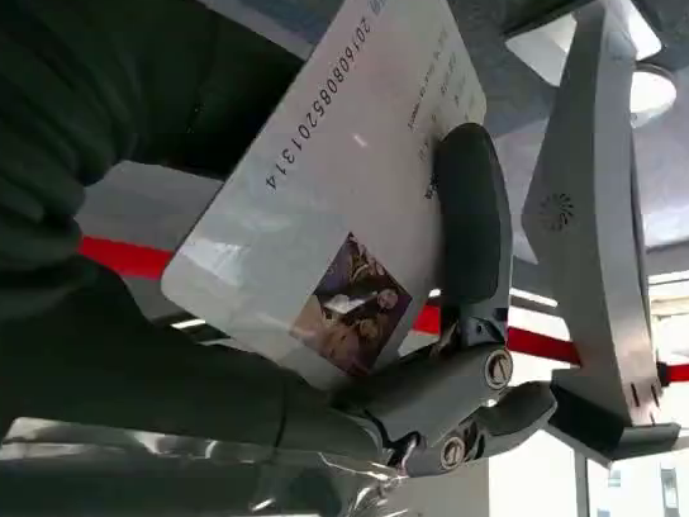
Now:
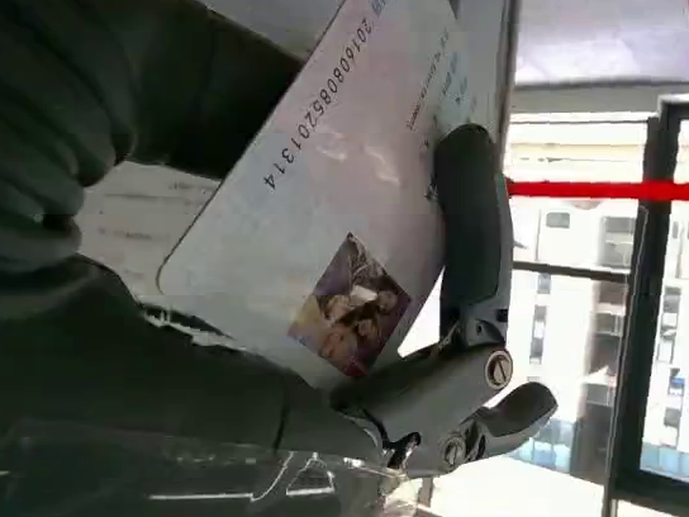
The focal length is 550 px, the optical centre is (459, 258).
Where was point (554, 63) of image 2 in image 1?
[657, 229]
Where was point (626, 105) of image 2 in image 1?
out of view
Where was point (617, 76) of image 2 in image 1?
out of view
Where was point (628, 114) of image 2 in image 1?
out of view
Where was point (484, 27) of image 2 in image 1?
[616, 220]
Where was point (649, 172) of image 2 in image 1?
out of view
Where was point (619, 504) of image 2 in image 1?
out of view
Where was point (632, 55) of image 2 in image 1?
out of view
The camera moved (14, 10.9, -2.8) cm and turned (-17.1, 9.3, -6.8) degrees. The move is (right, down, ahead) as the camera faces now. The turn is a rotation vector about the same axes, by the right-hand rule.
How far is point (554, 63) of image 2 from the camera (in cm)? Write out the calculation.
Match in image 1: (657, 229)
Lens distortion: small
With the camera's turn undone = (657, 229) rotated by (17.1, -9.3, 6.8) degrees = (580, 81)
Shift in x = 580 - 554 = 26 px
Pixels from centre = 580 - 459 = 121 px
Depth = (focal length * move right - pixels from centre * move ahead) / shift = (550 * 14 - 121 * (-2.8)) / 26 = (7700 - (-338.8)) / 26 = 8038.8 / 26 = 309.2 cm
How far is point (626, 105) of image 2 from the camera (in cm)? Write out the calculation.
Match in image 1: out of view, so can't triangulate
Depth ~ 342.2 cm
